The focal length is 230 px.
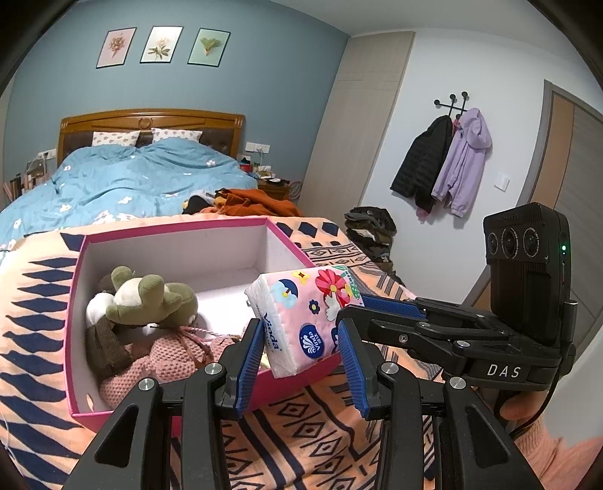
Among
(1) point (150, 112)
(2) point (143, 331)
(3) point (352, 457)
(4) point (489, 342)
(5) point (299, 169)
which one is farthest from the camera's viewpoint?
(5) point (299, 169)

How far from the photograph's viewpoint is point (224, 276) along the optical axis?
366mm

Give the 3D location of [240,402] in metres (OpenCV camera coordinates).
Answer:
(-0.021, 0.045, 0.065)

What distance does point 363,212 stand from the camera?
156.3cm

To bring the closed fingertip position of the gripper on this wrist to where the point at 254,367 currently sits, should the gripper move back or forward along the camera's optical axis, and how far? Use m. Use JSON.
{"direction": "back", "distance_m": 0.042}

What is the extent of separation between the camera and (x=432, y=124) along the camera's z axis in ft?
3.78

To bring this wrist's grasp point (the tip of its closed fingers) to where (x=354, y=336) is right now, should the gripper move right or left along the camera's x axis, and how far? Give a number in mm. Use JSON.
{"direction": "right", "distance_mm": 23}

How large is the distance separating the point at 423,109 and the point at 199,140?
174.4 centimetres

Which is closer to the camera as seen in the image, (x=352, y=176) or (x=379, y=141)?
(x=379, y=141)

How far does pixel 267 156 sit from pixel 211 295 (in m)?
2.07

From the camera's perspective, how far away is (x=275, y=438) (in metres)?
0.19

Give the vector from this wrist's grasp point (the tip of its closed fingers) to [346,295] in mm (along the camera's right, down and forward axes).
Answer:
(26, -17, 6)

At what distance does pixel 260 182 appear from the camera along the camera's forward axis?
189.3 centimetres

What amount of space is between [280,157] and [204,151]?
2.961 feet

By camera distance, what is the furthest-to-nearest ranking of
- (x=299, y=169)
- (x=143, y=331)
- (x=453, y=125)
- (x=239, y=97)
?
(x=299, y=169) → (x=239, y=97) → (x=453, y=125) → (x=143, y=331)

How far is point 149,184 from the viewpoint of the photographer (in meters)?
0.90

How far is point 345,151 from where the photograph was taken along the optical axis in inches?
74.42

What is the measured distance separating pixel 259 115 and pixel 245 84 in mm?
334

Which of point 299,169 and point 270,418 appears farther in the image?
point 299,169

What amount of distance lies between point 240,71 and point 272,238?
199.9 centimetres

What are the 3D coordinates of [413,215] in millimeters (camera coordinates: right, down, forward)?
(759, -344, 1450)

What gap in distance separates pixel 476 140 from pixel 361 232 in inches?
38.93

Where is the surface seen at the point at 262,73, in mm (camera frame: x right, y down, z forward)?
(-358, -1701, 1523)

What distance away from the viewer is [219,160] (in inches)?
57.12

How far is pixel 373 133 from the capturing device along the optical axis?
5.304 feet

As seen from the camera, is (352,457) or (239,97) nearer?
(352,457)

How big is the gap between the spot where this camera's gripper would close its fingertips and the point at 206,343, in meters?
0.13
